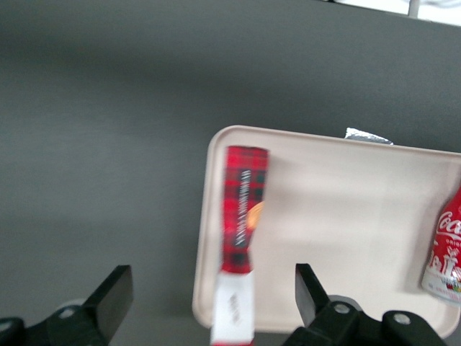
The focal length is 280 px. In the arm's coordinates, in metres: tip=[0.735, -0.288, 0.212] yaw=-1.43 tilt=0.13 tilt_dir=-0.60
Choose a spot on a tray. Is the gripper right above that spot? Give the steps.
Tray: at (353, 207)
Spot straight below the gripper: (209, 206)
Gap right in the image: about 0.196 m
Gap up in the image: about -0.008 m
Image right, in the arm's axes = (cos(yaw), sin(yaw)) = (cos(-1.43), sin(-1.43)) = (0.140, -0.990)
Image up, in the arm's axes = (-sin(yaw), cos(yaw)) = (0.990, 0.140)
Move = gap right * image right + gap up * image up = 0.196 * (0.140, -0.990) + (-0.008) * (0.990, 0.140) = (0.020, -0.195) m
Goal = tip + move = (0.735, -0.288) + (0.020, -0.195) = (0.755, -0.483) m
Length of the move = sqrt(0.020^2 + (-0.195)^2) = 0.196 m
Lined up (within 0.02 m)? 0.196 >= 0.02, so no
